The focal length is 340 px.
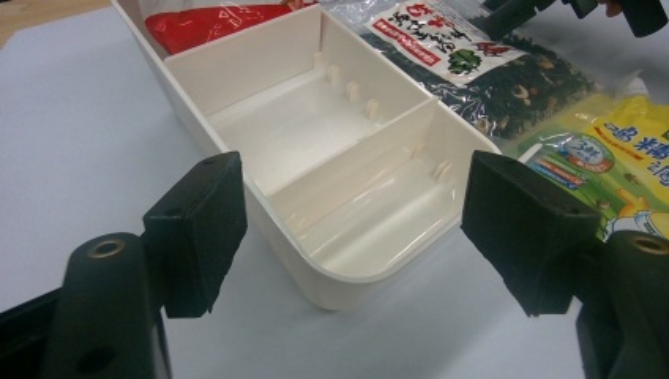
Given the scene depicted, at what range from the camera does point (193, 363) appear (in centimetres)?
17.9

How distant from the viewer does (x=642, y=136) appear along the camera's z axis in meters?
0.270

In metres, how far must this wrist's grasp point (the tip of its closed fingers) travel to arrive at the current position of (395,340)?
0.126

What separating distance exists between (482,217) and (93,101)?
1.012 feet

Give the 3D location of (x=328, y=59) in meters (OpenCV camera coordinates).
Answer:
(-0.005, -0.111, 0.292)

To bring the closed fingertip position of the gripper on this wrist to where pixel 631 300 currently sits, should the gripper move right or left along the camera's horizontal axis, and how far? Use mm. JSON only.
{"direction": "right", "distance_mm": 45}

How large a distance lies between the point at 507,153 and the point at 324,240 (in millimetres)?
154

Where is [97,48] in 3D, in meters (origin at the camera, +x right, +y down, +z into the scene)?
(-0.219, -0.130, 0.313)

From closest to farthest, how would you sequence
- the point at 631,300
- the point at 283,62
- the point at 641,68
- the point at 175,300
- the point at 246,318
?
the point at 631,300
the point at 175,300
the point at 246,318
the point at 283,62
the point at 641,68

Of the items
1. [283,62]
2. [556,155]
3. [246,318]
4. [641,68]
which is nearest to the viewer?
[246,318]

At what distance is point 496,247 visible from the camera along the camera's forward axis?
0.093 meters

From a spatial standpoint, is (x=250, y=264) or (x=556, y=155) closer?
(x=250, y=264)

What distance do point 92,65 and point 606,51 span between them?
1.656ft

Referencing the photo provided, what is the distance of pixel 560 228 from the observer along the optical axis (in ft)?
0.238

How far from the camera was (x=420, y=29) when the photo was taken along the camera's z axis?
0.316 meters

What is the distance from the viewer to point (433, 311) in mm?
202

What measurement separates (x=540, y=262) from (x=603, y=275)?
1.2 centimetres

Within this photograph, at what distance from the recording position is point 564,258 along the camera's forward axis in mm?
75

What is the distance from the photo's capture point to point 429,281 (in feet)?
0.695

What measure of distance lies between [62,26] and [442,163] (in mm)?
375

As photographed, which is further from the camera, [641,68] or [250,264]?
[641,68]

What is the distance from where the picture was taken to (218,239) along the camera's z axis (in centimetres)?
8.7

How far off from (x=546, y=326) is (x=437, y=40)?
0.241 meters

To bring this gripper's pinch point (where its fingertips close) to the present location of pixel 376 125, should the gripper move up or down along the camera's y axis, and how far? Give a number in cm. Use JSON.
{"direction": "up", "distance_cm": 4.7}

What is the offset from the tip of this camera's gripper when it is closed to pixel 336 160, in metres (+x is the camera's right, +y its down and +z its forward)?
(-0.003, -0.011, 0.080)

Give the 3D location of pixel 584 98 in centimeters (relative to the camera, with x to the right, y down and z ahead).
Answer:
(21.5, -7.8, 29.2)

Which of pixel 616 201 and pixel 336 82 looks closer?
pixel 616 201
